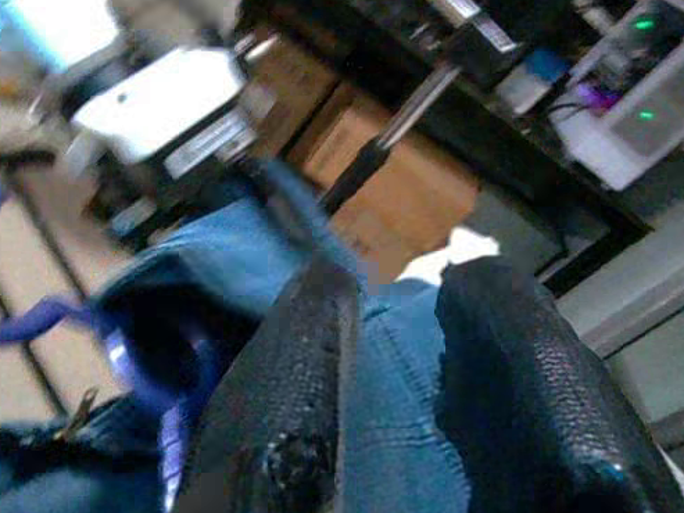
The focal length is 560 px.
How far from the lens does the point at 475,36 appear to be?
0.56 meters

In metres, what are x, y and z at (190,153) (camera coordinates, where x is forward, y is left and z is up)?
(0.208, 0.056, 0.039)

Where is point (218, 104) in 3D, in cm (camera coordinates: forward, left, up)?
(20.5, 4.6, 5.6)

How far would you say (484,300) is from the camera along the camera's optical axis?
0.08 metres

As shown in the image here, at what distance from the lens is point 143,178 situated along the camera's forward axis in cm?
20.6

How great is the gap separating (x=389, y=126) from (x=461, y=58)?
0.11 m

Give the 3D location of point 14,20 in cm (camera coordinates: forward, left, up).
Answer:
(26.0, 15.5, 11.2)

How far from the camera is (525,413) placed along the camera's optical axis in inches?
2.52

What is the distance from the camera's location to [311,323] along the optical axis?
7.3cm

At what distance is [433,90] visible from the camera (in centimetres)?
59.6

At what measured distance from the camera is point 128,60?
0.26 metres

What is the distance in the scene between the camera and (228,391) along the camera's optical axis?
6.5 cm

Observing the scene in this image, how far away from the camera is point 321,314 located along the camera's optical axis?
76 millimetres

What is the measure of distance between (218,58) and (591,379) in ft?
0.61

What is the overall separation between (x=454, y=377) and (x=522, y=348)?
0.064 feet
